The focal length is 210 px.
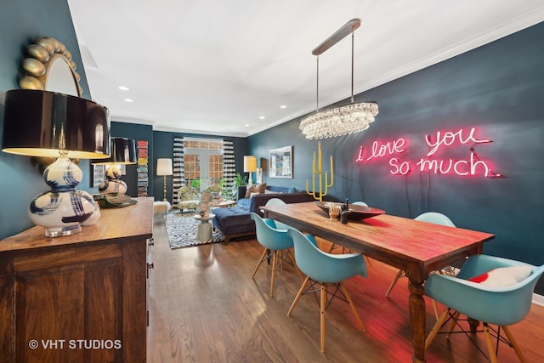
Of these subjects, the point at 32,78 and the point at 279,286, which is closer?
the point at 32,78

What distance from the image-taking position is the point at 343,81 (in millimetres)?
3299

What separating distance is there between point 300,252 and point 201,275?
1507mm

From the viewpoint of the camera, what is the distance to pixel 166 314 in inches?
71.1

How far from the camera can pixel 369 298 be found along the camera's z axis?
6.74 feet

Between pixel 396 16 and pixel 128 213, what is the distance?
284 cm

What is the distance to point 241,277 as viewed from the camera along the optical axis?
244 centimetres

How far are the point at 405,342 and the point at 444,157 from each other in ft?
6.80

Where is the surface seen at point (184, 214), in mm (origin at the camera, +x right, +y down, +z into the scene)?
(-2511, 946, 5984)

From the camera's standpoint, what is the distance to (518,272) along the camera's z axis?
115 cm

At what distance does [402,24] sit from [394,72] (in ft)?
3.45

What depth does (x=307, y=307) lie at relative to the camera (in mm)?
1922

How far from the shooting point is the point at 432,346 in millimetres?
1492

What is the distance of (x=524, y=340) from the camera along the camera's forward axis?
1535 millimetres

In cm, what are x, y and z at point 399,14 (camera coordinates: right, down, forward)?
(114, -150, 188)

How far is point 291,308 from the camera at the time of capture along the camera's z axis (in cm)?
176

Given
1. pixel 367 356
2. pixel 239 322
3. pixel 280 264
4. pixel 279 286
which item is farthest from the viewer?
pixel 280 264

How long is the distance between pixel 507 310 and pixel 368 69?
9.52 ft

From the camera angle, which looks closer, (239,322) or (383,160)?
(239,322)

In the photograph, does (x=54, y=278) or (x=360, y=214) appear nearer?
(x=54, y=278)

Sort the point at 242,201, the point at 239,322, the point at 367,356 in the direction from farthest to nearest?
the point at 242,201
the point at 239,322
the point at 367,356

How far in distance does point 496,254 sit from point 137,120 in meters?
7.28

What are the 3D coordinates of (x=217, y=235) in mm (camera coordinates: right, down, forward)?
(-1043, 1018, 3988)
